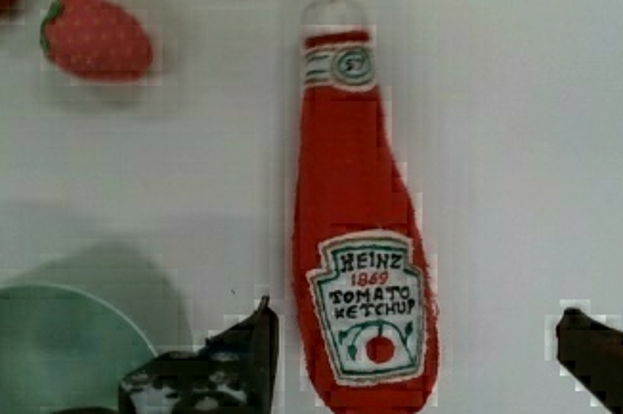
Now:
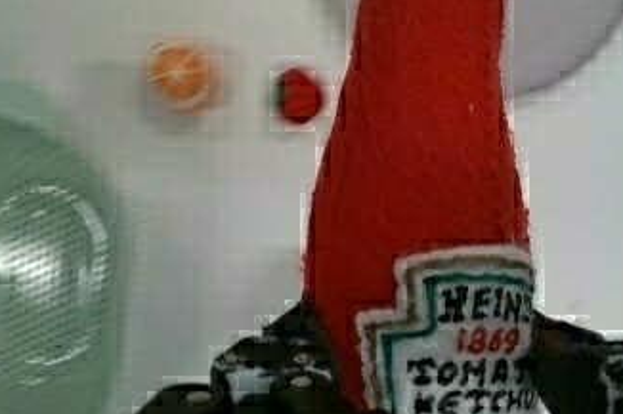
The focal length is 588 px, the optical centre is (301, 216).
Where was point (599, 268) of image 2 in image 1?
out of view
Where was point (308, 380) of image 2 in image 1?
on the gripper
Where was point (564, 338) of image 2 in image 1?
on the gripper
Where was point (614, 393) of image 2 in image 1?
on the gripper
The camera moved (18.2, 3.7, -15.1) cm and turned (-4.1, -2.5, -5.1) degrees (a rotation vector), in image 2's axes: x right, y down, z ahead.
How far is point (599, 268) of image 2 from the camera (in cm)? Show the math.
Match in image 1: out of view, so can't triangulate
Depth by eye ≈ 44.7 cm
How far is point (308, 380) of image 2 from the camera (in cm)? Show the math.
Match in image 1: it moves with the camera, so can't triangulate
Depth by eye ≈ 11.0 cm
